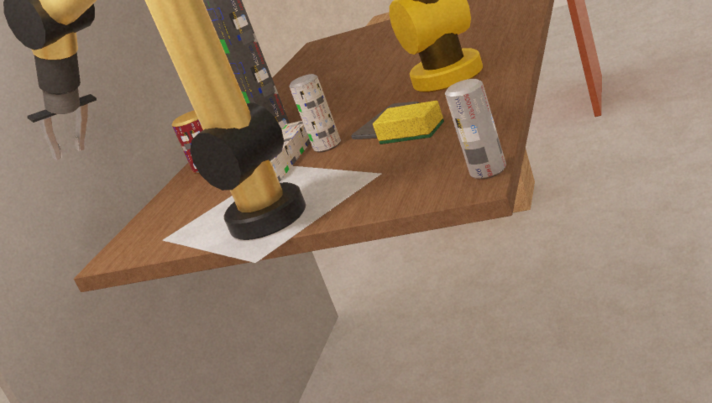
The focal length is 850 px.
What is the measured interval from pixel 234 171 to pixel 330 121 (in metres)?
0.333

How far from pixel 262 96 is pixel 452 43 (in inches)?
15.07

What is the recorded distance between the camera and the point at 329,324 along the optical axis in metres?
2.838

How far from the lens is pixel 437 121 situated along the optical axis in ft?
4.719

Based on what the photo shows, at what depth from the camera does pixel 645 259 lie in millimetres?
2602

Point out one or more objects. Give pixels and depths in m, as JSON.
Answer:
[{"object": "can", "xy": [475, 128], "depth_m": 1.156}, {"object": "sponge", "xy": [408, 122], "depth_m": 1.417}]

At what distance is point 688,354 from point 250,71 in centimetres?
133.5

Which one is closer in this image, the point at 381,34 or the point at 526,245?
the point at 381,34

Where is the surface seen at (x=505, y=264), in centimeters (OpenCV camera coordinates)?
(50.6, 21.1, 285.7)

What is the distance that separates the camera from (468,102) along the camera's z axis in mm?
1141

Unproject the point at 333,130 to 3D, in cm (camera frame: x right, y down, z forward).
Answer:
(-4.0, -12.7, 152.2)

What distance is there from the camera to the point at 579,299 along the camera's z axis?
8.302ft

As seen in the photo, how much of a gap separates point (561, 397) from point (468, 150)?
1.204 meters

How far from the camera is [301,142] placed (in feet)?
5.131

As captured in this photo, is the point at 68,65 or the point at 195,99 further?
the point at 68,65

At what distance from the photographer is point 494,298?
8.823 ft

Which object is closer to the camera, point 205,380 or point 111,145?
point 111,145

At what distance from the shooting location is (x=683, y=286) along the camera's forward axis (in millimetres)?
2415
